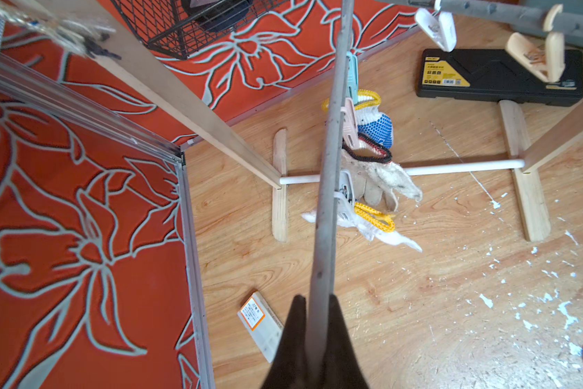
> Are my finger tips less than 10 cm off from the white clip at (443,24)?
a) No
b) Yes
a
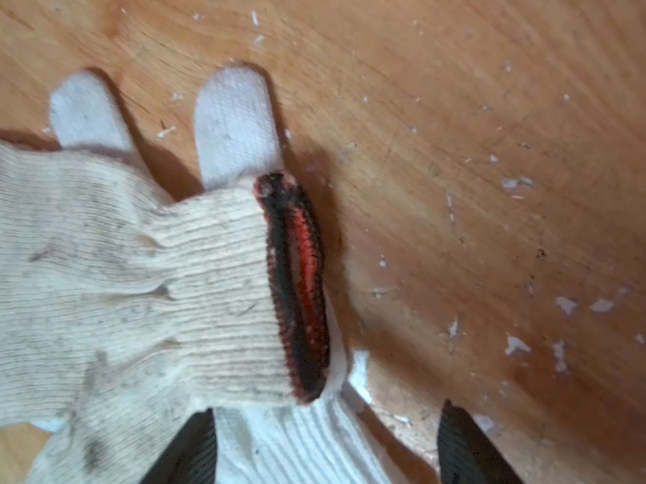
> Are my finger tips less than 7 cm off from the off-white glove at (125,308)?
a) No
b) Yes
a
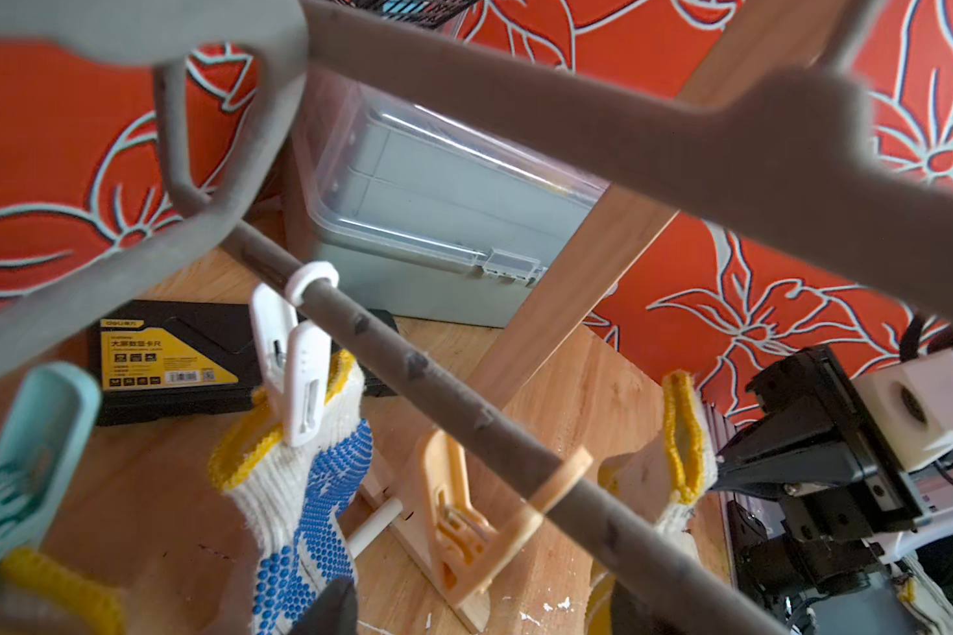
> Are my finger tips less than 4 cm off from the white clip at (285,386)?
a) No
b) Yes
a
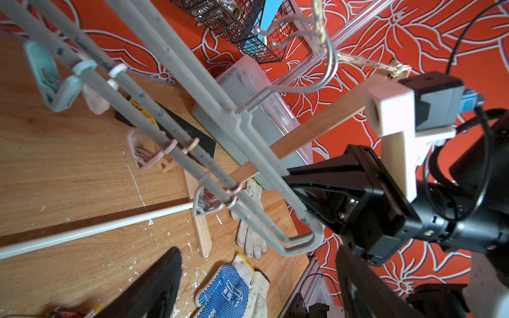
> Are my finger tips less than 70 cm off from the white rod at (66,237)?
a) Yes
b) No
a
